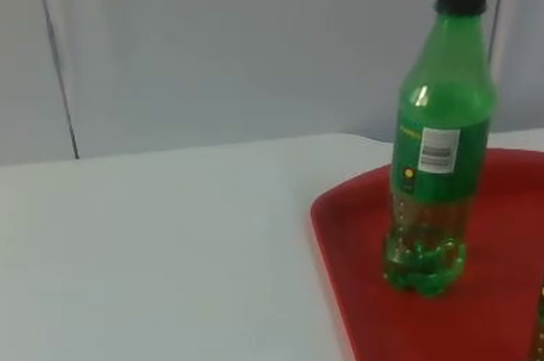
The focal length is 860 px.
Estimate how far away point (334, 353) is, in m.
0.635
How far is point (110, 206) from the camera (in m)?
0.802
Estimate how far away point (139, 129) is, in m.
0.845
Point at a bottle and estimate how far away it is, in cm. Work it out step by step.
Position in the image: (445, 103)
Edge pixels: (398, 124), (485, 141)
Apparent size = √((485 − 398)² + (141 − 124)²) = 89 px
True size ≈ 5.7 cm
Depth = focal length × true size ÷ apparent size = 860 × 5.7 ÷ 89 = 55.1 cm
